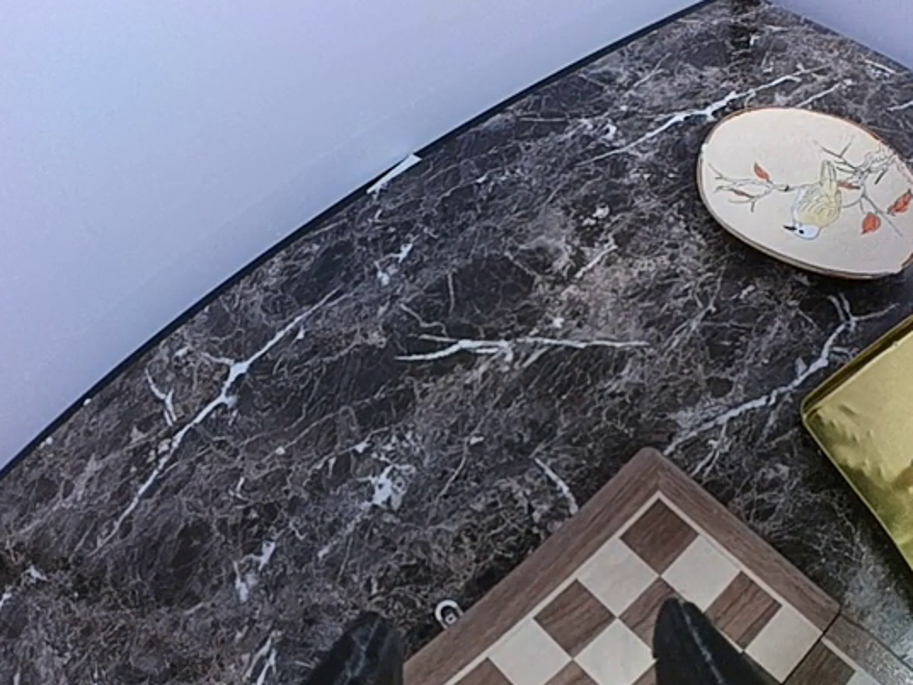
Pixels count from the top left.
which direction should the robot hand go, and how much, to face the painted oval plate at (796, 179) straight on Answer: right: 22.7 centimeters, up: 2.0 centimeters
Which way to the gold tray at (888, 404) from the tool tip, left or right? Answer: right
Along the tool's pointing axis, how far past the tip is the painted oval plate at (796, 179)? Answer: 38.6 centimeters
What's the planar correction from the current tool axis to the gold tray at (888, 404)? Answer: right: 24.0 centimeters, down: 9.2 centimeters
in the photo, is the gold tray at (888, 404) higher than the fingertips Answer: yes
